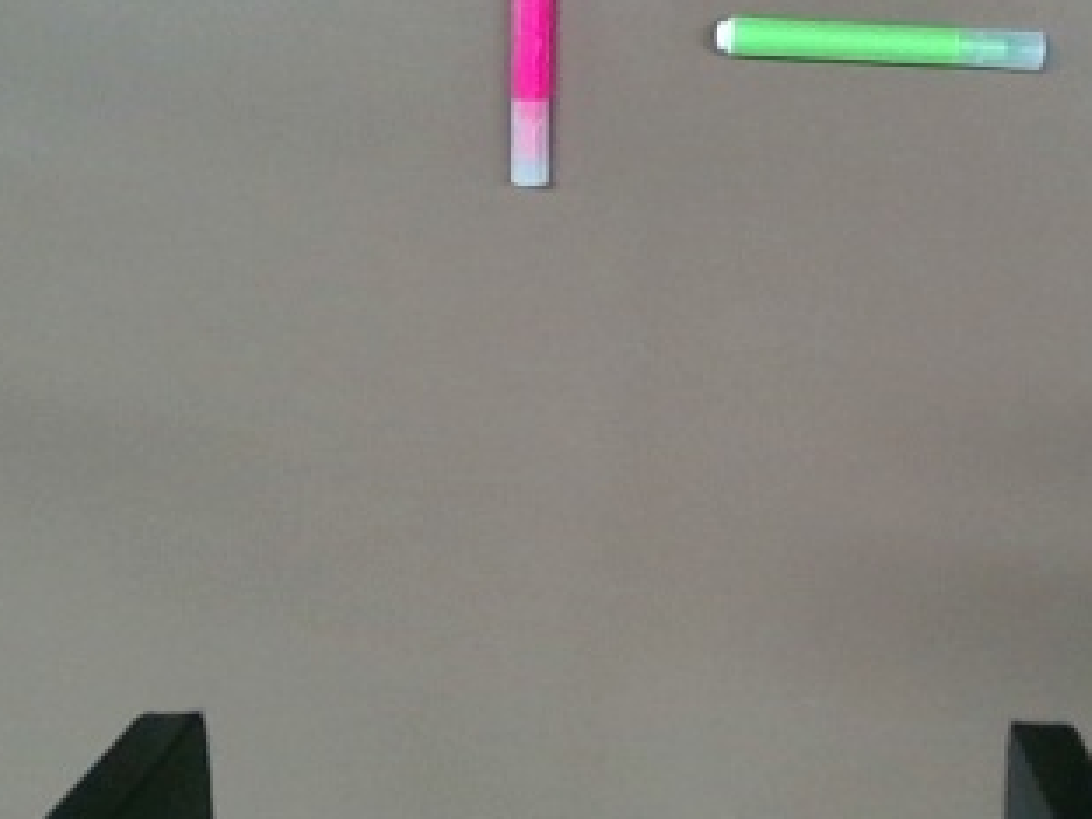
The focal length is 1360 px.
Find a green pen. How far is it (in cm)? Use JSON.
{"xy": [883, 43], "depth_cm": 55.0}
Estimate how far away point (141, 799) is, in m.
0.131
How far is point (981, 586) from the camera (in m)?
0.603
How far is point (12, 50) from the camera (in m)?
0.568
